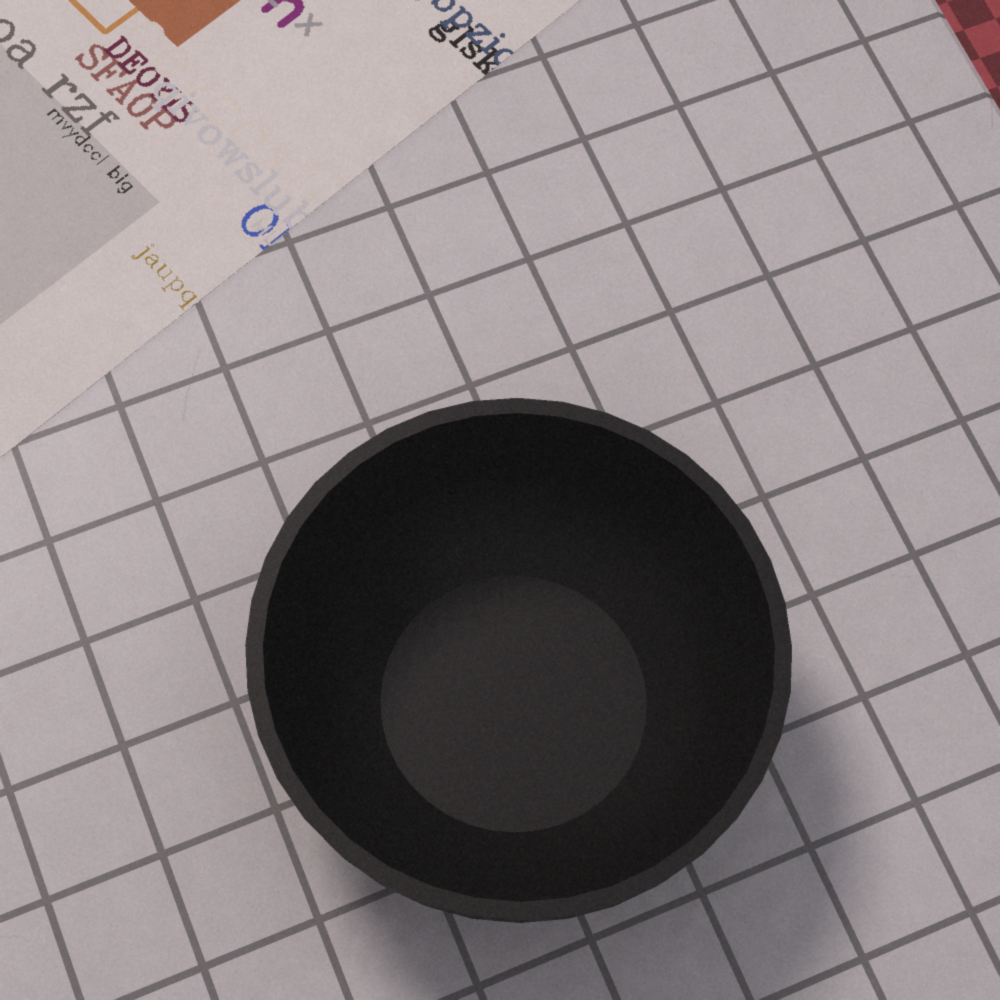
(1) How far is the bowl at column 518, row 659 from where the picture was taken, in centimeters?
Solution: 39.2
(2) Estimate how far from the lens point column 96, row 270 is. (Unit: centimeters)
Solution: 42.5
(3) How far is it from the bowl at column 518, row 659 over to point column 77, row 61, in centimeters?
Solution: 16.2
